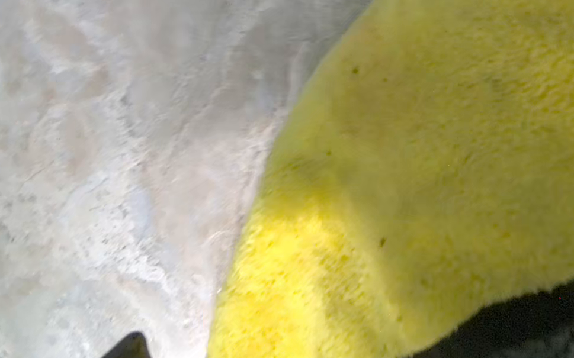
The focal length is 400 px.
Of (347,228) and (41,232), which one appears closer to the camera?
(347,228)

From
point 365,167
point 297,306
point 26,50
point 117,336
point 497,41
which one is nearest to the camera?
point 497,41

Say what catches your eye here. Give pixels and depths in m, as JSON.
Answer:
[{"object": "yellow cloth", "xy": [521, 147], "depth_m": 0.076}]

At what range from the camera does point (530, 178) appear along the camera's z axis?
75 millimetres

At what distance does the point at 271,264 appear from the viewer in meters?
0.131

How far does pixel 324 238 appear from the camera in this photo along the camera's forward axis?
0.116m

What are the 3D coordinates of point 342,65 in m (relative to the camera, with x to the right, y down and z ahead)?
(0.016, -0.029, 0.105)

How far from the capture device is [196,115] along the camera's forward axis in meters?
0.157

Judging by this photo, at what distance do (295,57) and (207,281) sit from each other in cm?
9.2

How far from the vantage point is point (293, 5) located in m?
0.140

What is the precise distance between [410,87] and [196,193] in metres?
0.101

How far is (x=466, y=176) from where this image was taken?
83mm

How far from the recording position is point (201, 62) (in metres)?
0.152

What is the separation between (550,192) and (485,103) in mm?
20

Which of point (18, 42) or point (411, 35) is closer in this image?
point (411, 35)

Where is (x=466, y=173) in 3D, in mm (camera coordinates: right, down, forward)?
(39, -1, 82)

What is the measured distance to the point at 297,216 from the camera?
0.121 metres
